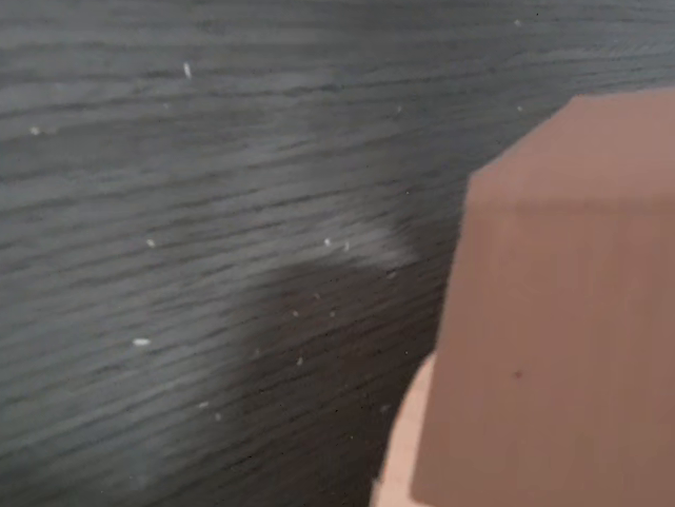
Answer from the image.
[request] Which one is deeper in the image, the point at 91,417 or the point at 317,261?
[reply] It's the point at 317,261.
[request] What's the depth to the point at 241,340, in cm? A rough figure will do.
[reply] It's roughly 11 centimeters from the lens.
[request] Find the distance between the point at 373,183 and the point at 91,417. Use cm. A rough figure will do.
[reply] Approximately 7 centimeters.
